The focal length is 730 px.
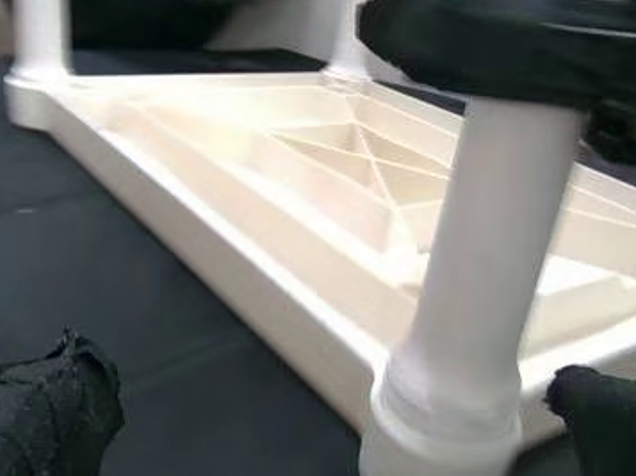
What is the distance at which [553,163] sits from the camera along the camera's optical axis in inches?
6.93

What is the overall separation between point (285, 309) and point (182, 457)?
0.076m

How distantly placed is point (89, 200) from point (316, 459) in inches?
9.73

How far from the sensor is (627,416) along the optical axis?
0.088m

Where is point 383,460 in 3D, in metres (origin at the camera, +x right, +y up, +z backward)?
(0.021, -0.070, -0.223)

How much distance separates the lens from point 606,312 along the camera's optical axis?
32.0 cm

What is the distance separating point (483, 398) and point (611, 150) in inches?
3.00

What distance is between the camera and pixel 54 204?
16.49 inches

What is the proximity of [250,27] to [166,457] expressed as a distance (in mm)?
775

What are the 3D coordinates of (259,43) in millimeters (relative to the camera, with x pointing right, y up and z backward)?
(-77, 248, -952)

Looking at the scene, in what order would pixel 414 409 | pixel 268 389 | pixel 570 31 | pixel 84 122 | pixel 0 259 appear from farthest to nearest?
pixel 84 122 > pixel 0 259 > pixel 268 389 > pixel 414 409 > pixel 570 31

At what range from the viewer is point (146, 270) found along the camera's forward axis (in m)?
0.361

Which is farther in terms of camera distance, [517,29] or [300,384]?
[300,384]

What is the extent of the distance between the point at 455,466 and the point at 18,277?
229 mm

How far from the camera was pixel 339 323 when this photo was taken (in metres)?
0.271

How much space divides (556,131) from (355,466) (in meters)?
0.137

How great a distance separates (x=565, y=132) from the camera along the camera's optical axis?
0.565 feet

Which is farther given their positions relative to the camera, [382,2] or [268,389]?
[268,389]

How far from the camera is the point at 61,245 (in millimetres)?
374

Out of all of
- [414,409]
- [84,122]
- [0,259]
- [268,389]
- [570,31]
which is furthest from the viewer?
[84,122]

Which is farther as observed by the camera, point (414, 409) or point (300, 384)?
point (300, 384)

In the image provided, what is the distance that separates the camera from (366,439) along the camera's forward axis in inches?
9.15

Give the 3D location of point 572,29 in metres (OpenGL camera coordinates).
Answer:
(0.053, 0.043, -0.155)
